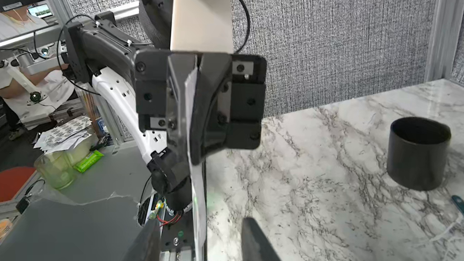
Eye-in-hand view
The object referred to as the matt black cup is roughly 5.0 inches long.
The camera is separated from the matt black cup by 16.3 inches.
